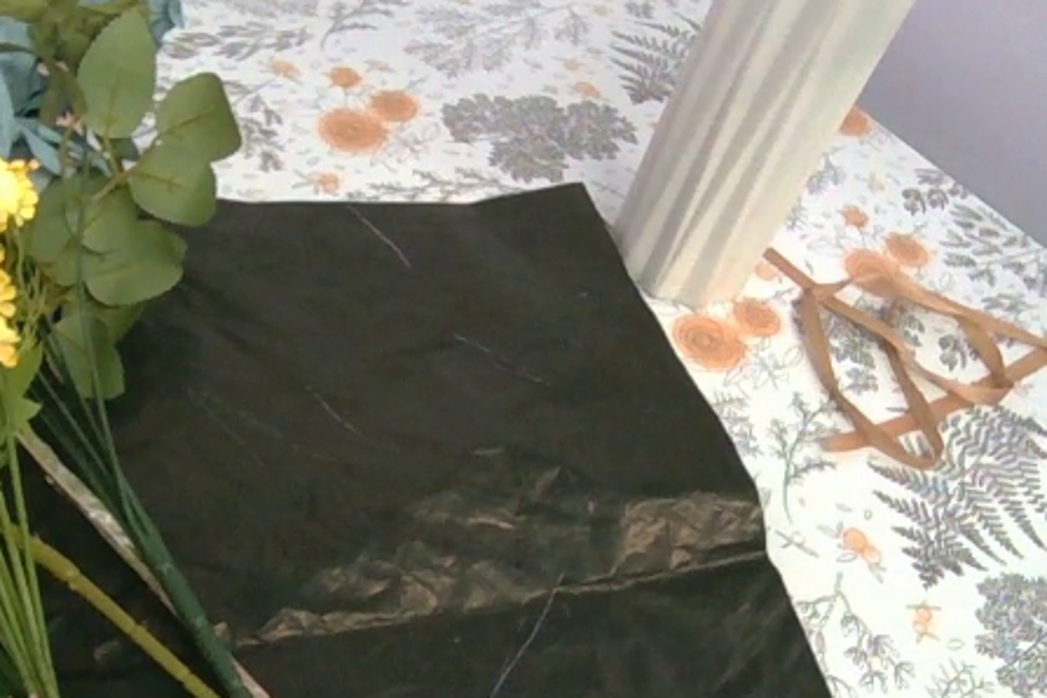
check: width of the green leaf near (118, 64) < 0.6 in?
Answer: No.
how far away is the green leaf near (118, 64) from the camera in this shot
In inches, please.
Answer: About 16.0 in.
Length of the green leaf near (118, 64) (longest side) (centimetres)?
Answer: About 4.5 cm.
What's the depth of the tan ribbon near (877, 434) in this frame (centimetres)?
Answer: About 52.1 cm.
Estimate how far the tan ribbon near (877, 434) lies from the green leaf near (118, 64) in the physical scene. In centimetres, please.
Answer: About 40.3 cm.
